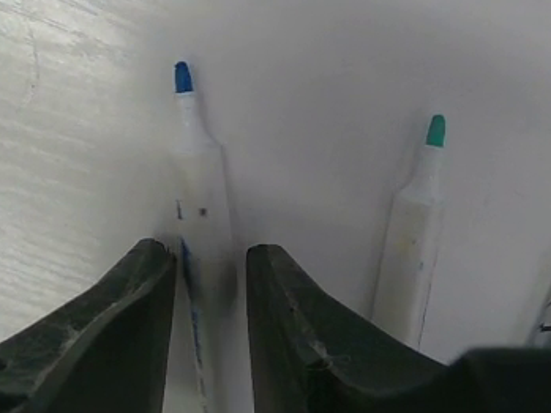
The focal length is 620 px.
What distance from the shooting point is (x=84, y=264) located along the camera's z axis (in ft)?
0.49

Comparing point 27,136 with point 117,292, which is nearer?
point 117,292

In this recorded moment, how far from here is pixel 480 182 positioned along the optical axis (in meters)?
0.16

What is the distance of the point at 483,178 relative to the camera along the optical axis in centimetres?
15.7

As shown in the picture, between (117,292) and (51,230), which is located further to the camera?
(51,230)

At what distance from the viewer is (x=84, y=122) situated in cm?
14.1

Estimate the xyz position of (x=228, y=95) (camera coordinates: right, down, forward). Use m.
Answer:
(-0.011, -0.026, 0.144)

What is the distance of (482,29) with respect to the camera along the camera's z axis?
14.9cm

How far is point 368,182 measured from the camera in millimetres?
154

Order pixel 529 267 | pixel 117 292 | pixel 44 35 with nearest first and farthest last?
1. pixel 117 292
2. pixel 44 35
3. pixel 529 267

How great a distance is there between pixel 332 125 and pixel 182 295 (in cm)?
5.5

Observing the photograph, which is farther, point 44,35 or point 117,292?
point 44,35

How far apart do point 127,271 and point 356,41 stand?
0.248 feet

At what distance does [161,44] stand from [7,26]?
3.5 cm

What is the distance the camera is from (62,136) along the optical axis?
0.14m

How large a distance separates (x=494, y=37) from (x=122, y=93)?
8.9 cm

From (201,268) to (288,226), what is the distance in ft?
0.08

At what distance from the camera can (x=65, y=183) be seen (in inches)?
5.63

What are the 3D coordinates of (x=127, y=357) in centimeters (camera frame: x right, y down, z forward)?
(-2.1, 2.1, 8.7)

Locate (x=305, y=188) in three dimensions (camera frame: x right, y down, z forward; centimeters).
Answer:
(0.7, -0.5, 15.2)

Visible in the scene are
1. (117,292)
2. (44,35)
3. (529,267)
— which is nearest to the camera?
(117,292)

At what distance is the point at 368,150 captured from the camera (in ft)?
0.50

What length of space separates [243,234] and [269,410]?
0.06m
